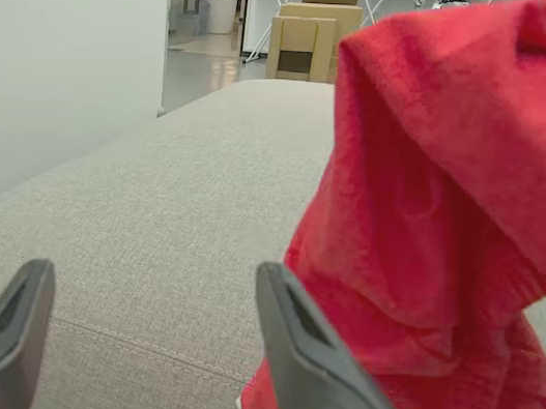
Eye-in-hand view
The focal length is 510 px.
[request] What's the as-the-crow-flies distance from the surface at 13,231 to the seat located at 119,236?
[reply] Going straight from the surface at 13,231 to the seat located at 119,236 covers 0.096 m.
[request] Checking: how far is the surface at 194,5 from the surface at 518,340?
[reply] The surface at 194,5 and the surface at 518,340 are 4.984 m apart.
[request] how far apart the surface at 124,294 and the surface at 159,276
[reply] distance from the surface at 124,294 to the surface at 159,276 is roughly 0.030 m
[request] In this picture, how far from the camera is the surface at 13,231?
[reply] The camera is separated from the surface at 13,231 by 0.403 m.
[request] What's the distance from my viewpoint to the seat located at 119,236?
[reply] The estimated depth of the seat located at 119,236 from the camera is 0.409 m.
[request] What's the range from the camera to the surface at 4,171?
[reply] The camera sees the surface at 4,171 at a depth of 0.822 m.
